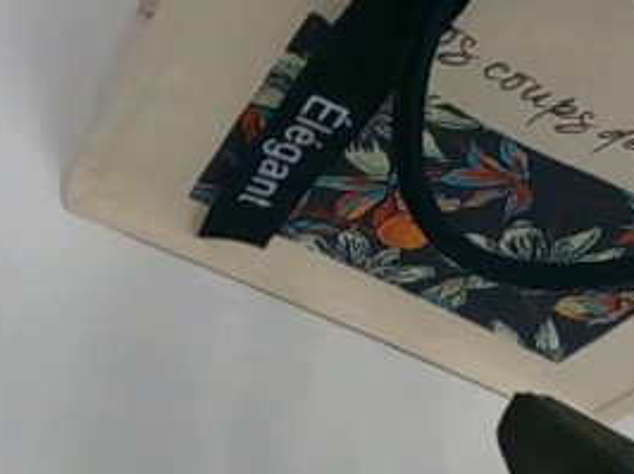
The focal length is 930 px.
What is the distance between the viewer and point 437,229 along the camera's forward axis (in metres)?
0.389

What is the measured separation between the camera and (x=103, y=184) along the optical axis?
45.6cm

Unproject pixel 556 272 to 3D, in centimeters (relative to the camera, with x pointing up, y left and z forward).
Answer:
(-1.6, -10.2, 40.6)

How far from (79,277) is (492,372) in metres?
0.238

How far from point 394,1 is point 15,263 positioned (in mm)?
221

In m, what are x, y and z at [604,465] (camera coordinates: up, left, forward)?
(-0.027, -0.034, 0.110)

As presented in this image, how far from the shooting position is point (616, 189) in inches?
15.82

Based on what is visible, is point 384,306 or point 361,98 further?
point 384,306

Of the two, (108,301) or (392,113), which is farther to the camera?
(108,301)

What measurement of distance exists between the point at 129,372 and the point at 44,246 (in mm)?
76

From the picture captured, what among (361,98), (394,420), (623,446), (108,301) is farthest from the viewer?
(394,420)

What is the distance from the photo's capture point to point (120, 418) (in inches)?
16.91

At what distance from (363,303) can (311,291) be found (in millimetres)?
30

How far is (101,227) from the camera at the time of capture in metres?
0.469

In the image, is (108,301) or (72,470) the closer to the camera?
(72,470)

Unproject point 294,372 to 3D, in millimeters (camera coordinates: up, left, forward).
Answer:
(-71, 12, 483)

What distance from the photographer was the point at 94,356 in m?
0.437

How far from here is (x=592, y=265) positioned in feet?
1.323

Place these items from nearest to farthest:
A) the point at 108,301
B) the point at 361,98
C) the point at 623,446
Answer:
the point at 623,446 → the point at 361,98 → the point at 108,301

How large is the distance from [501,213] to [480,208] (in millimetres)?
10

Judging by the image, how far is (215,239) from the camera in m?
0.481

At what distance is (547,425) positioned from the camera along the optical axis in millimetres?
131

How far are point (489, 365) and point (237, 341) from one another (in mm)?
150
